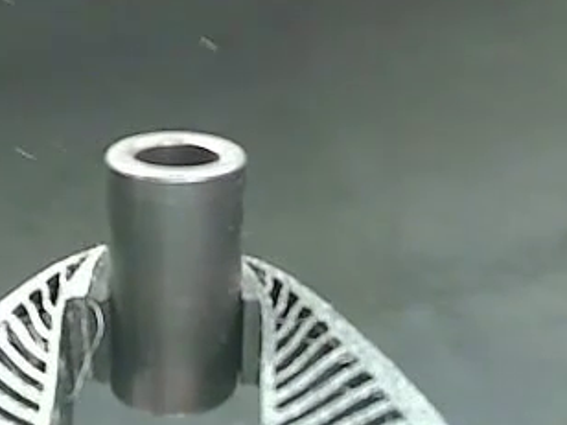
I'd like the distance from the camera to point x=199, y=348. In millimeters, please. Answer: I'd say 123 millimetres.
Okay, point x=328, y=324 versus point x=380, y=278: which one's closer to the camera? Answer: Point x=328, y=324 sits closer.
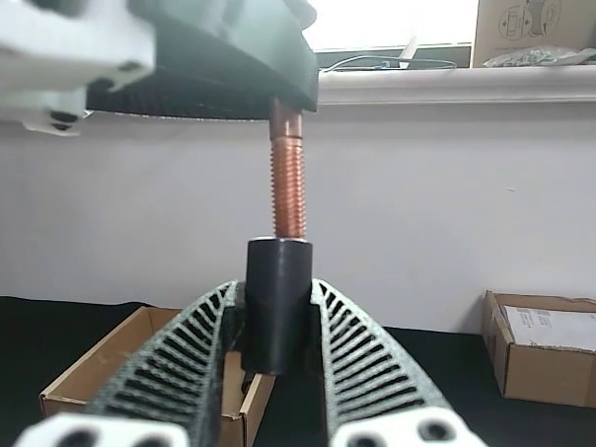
I'd like the distance from the camera to point x=523, y=428. In millimeters, please. Answer: I'd say 361 millimetres.
Okay, point x=96, y=308 versus point x=396, y=445: which one's closer to the camera? Answer: Point x=396, y=445 sits closer.
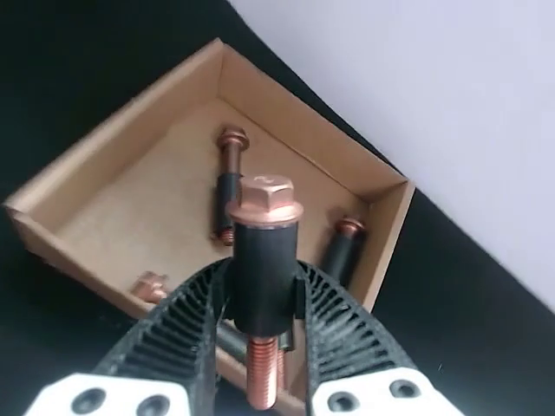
I'd like the distance from the camera to point x=504, y=242. In millimeters, please. Answer: I'd say 315 millimetres.
Okay, point x=42, y=72 versus point x=486, y=186: which one's closer to the camera? Answer: Point x=42, y=72 sits closer.
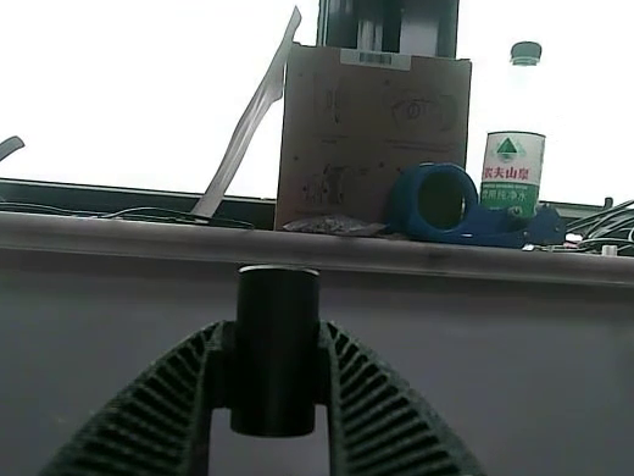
I'd like the distance from the camera to point x=89, y=233. In millimeters, please. Answer: I'd say 446 millimetres.
Okay, point x=240, y=77 versus point x=402, y=430: which one's closer to the camera? Answer: Point x=402, y=430 sits closer.
